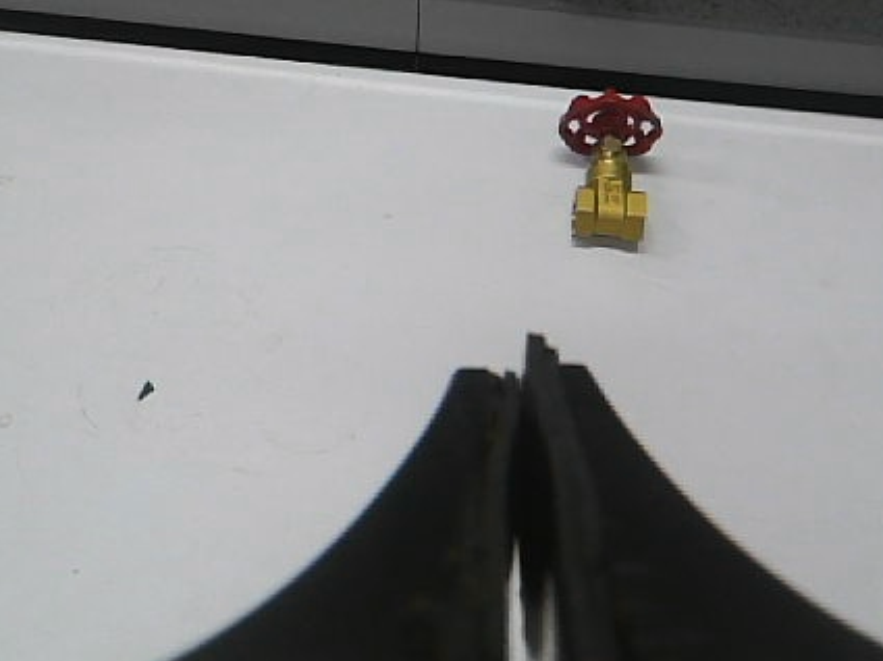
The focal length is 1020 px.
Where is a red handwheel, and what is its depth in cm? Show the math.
Pixel: (609, 115)
Edge pixels: (562, 122), (659, 122)
Apparent size = 659 - 562 = 97 px
True size ≈ 5.0 cm
Distance = focal length · true size / apparent size = 1020 · 5.0 / 97 = 52.6 cm
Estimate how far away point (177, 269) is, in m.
0.46
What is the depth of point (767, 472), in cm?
40.5
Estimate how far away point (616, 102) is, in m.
0.50
